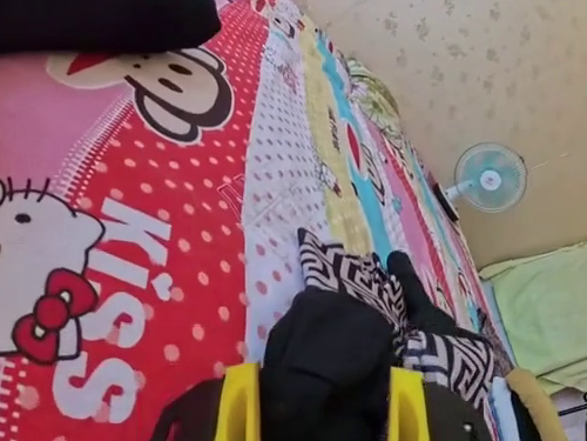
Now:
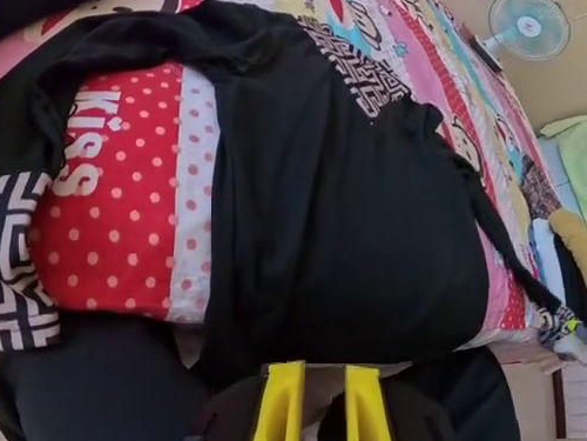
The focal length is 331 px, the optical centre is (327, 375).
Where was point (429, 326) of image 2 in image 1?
out of view
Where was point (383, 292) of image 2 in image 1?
out of view
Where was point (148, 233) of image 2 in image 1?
out of view
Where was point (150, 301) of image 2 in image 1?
out of view
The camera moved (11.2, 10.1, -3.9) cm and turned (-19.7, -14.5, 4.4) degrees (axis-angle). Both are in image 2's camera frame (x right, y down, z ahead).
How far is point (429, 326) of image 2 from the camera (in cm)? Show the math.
Same point in image 1: out of view, so can't triangulate
Depth by eye: about 40.8 cm
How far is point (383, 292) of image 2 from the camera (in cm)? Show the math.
Same point in image 1: out of view, so can't triangulate
Depth by eye: about 34.0 cm
